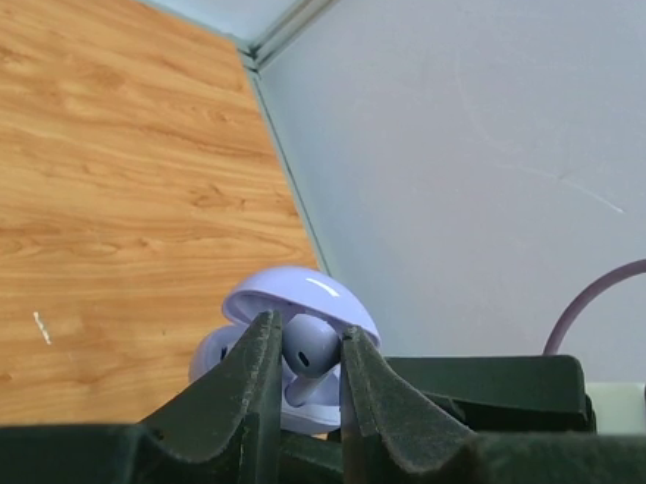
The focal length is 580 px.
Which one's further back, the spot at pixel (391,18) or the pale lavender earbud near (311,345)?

the spot at pixel (391,18)

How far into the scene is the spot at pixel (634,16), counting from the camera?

62.5 centimeters

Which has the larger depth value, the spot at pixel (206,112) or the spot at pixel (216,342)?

the spot at pixel (206,112)

